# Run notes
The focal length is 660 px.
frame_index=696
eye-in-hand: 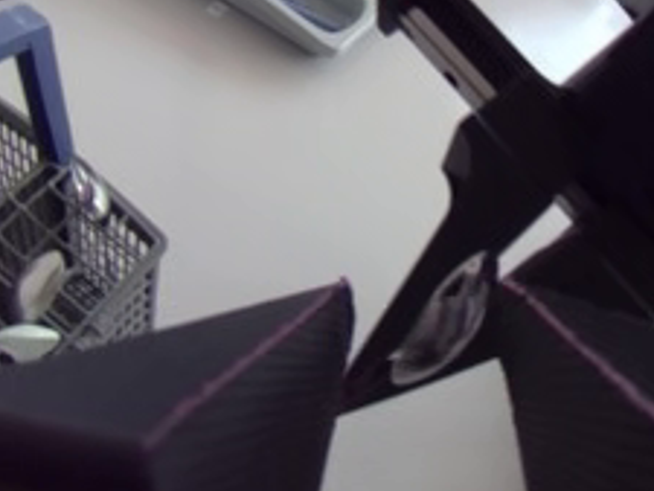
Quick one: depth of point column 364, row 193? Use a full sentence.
Relative to the camera, point column 364, row 193 sits at a depth of 48.3 cm.

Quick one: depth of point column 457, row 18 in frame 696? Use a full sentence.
Point column 457, row 18 in frame 696 lies at roughly 17.3 cm from the camera.

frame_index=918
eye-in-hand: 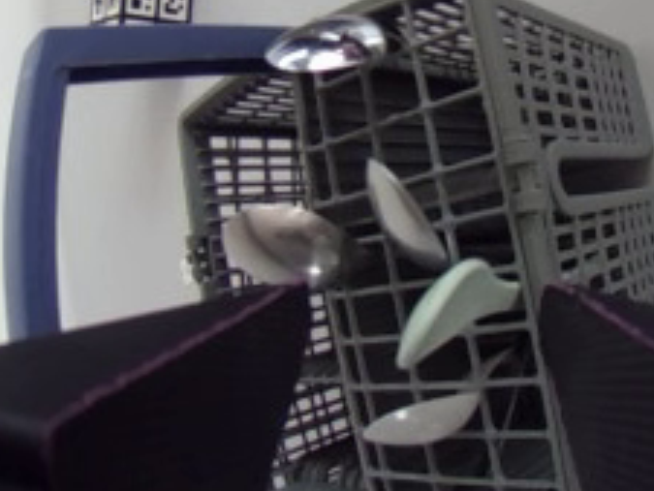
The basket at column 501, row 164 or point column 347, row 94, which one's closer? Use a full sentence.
In the depth comparison of point column 347, row 94 and the basket at column 501, row 164, the closer one is the basket at column 501, row 164.

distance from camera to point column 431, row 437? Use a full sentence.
Along the camera's viewing axis, point column 431, row 437 is 15.0 cm out.

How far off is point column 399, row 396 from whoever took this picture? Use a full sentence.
The estimated depth of point column 399, row 396 from the camera is 19.0 cm.

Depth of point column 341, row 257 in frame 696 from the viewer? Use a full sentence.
The estimated depth of point column 341, row 257 in frame 696 from the camera is 44.9 cm.

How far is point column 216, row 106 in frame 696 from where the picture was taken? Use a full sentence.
Point column 216, row 106 in frame 696 sits 49.2 cm from the camera.

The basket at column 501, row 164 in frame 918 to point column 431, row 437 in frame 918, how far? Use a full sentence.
In the real scene, the basket at column 501, row 164 in frame 918 and point column 431, row 437 in frame 918 are separated by 6.7 cm, point to point.

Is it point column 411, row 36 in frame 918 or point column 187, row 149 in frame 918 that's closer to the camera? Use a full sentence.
Between point column 411, row 36 in frame 918 and point column 187, row 149 in frame 918, the one that comes first in depth is point column 411, row 36 in frame 918.

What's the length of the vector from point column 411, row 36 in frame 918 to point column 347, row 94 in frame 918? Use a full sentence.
Measured in 3D, the distance from point column 411, row 36 in frame 918 to point column 347, row 94 in frame 918 is 3.4 cm.

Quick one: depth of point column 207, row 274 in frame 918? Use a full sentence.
The depth of point column 207, row 274 in frame 918 is 25.9 cm.

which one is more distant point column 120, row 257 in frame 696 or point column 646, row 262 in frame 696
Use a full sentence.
Of point column 120, row 257 in frame 696 and point column 646, row 262 in frame 696, the more distant from the viewpoint is point column 120, row 257 in frame 696.

